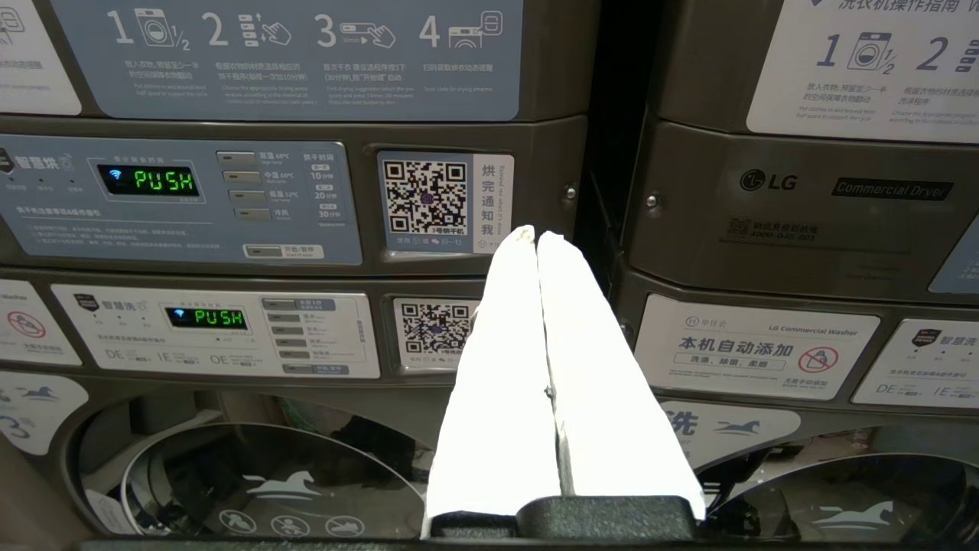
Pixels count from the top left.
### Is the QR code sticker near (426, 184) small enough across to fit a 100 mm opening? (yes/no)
yes

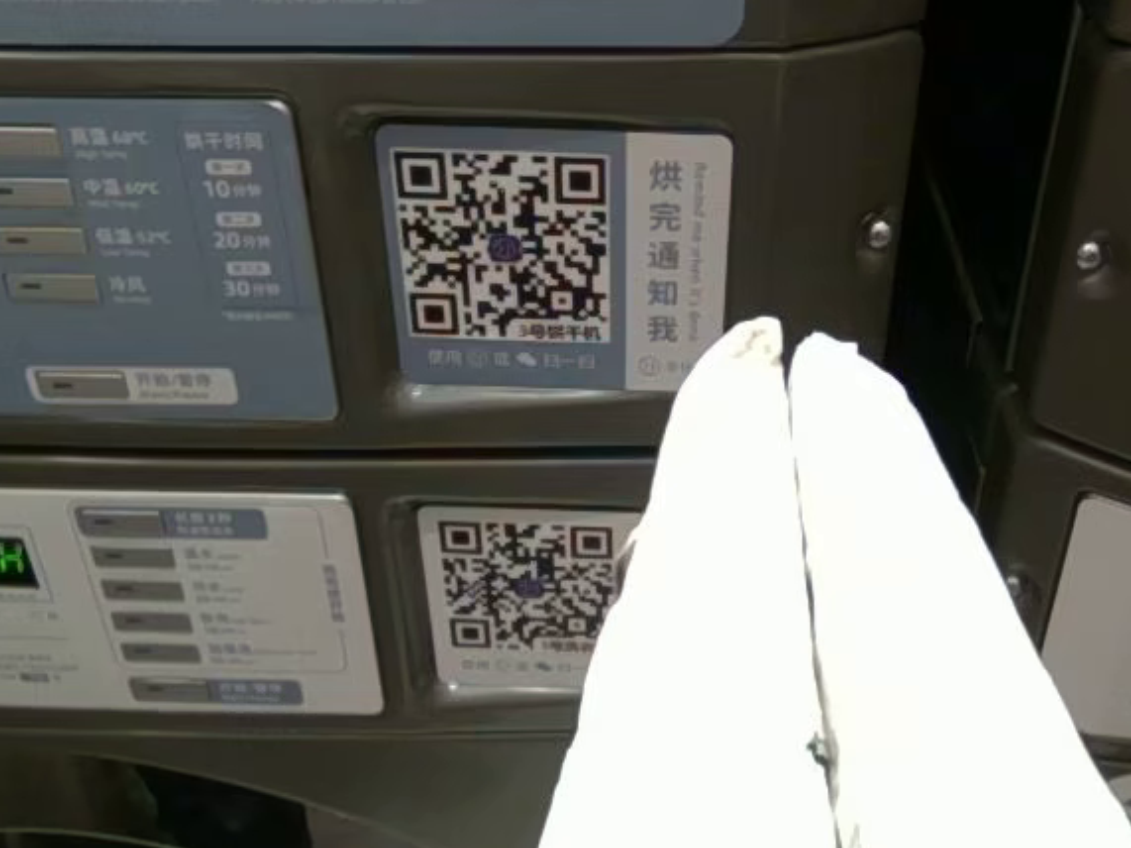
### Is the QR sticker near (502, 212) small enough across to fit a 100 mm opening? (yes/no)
yes

